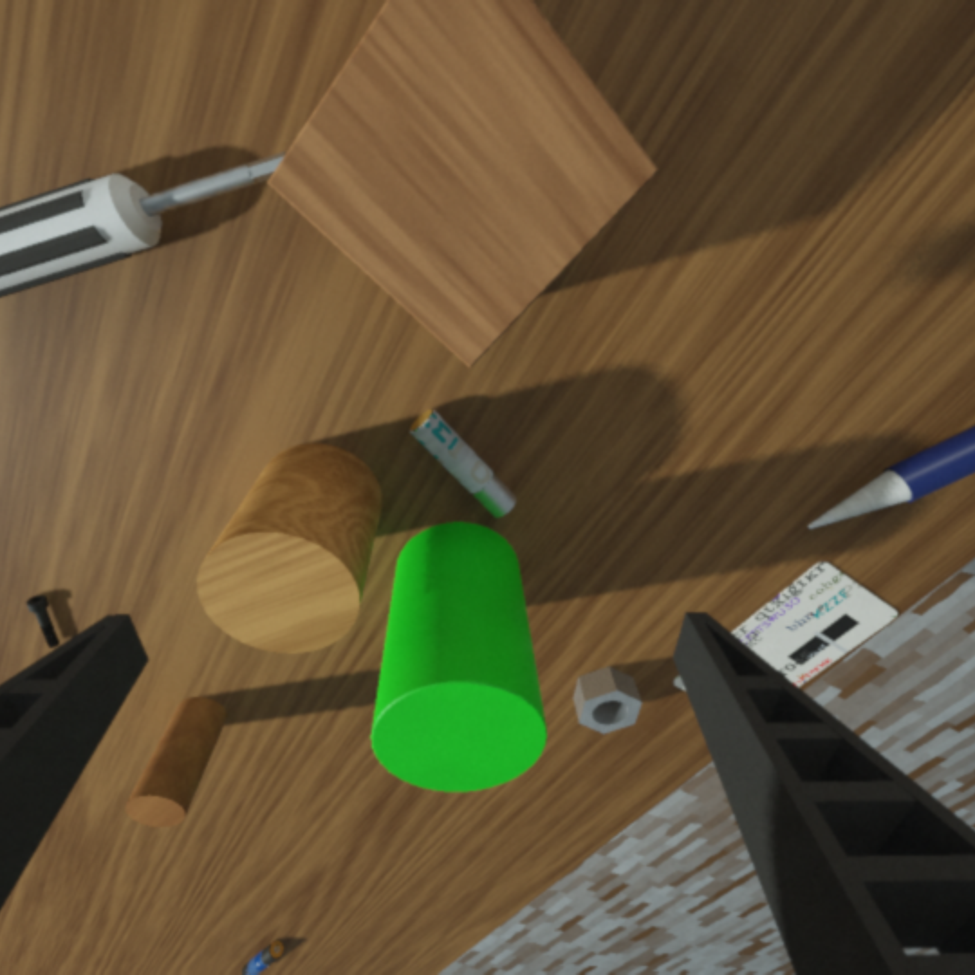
1. How far apart are the fingertips and the cylinder at x=177, y=764 (inches)? Format: JSON
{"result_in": 7}
2. Identify whether the screwdriver at x=49, y=235 is left or right of the gripper in the image. Format: JSON
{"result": "left"}
3. What depth does the camera see the cylinder at x=295, y=553 at (inches)? Format: JSON
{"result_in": 5}
4. how should u move the fingers to reach the cube at x=463, y=163 (side, height, depth)
Answer in inches. Format: JSON Use signs: + is left and down and forward.
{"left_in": 0, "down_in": -3, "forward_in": 2}
